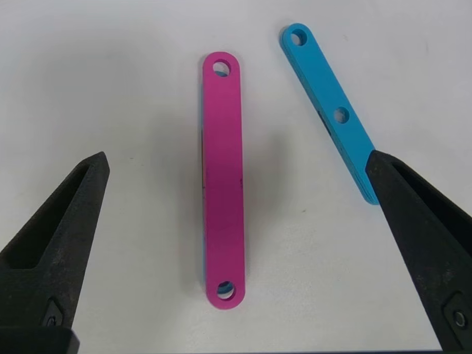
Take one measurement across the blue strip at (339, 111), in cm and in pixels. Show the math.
Actual size ~ 1.9 cm
Opposite edges: (322, 121), (351, 105)
Size in pixels = sqrt((351 - 322)**2 + (121 - 105)**2) = 33 px
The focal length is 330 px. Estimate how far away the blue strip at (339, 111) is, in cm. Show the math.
Distance from the camera = focal length * actual size / size in pixels = 330 * 1.9 / 33 = 19.0 cm
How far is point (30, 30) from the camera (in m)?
0.166
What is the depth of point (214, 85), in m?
0.178
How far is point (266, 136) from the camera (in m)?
0.187
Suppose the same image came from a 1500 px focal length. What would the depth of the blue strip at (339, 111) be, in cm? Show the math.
Distance from the camera = focal length * actual size / size in pixels = 1500 * 1.9 / 33 = 86.4 cm
